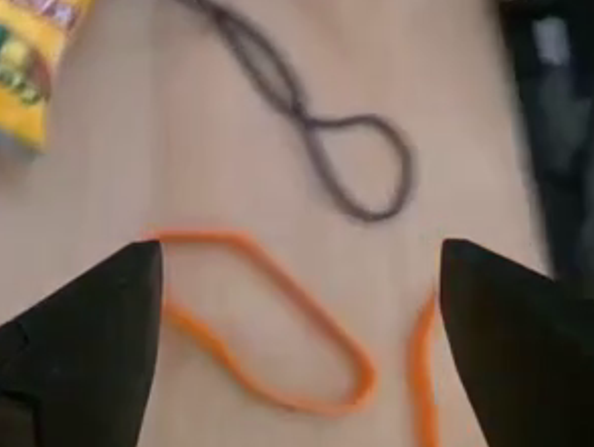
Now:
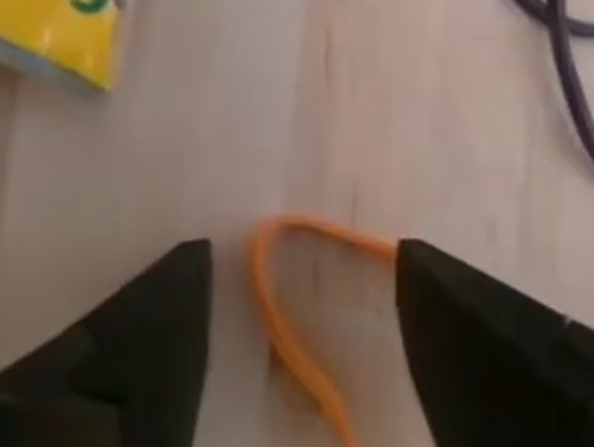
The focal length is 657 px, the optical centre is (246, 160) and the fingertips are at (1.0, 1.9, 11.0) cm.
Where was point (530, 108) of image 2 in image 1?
[296, 170]
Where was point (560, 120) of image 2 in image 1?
[314, 177]
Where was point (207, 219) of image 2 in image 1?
[102, 241]
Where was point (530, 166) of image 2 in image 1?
[302, 206]
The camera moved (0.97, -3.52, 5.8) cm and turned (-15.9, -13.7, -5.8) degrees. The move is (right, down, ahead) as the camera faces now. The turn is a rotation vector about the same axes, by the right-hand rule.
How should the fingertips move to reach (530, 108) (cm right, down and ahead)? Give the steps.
In image 1: (296, 170)
Lens distortion: small
Corrected for the turn = (296, 170) rotated by (15.9, 13.7, 5.8) degrees = (474, -7)
Parallax in y = -7 - 108 = -115 px
Pixels from centre = -7 - 160 = -167 px
Depth = (focal length × move down - pixels from centre × move ahead) / parallax = (657 × (-3.52) - (-167) × 5.8) / (-115) = (-2312.64 - (-968.6)) / (-115) = -1344.04 / (-115) = 11.7 cm
Right of the camera = (x - centre x) × depth / focal length = (530 - 246) × 11.7 / 657 = 5.1 cm
Down from the camera = (y - centre y) × depth / focal length = (108 - 160) × 11.7 / 657 = -0.9 cm
From the fingertips = (right, down, depth) - fingertips = (5.1, -0.9, 11.7) - (1.0, 1.9, 11.0) = (4.1, -2.8, 0.7) cm
Between the fingers? no
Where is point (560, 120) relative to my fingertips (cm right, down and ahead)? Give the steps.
In image 1: (314, 177)
Lens distortion: small
Corrected for the turn = (314, 177) rotated by (15.9, 13.7, 5.8) degrees = (493, 2)
Parallax in y = 2 - 120 = -118 px
Pixels from centre = 2 - 160 = -158 px
Depth = (focal length × move down - pixels from centre × move ahead) / parallax = (657 × (-3.52) - (-158) × 5.8) / (-118) = (-2312.64 - (-916.4)) / (-118) = -1396.24 / (-118) = 11.8 cm
Right of the camera = (x - centre x) × depth / focal length = (560 - 246) × 11.8 / 657 = 5.6 cm
Down from the camera = (y - centre y) × depth / focal length = (120 - 160) × 11.8 / 657 = -0.7 cm
From the fingertips = (right, down, depth) - fingertips = (5.6, -0.7, 11.8) - (1.0, 1.9, 11.0) = (4.6, -2.6, 0.8) cm
Between the fingers? no
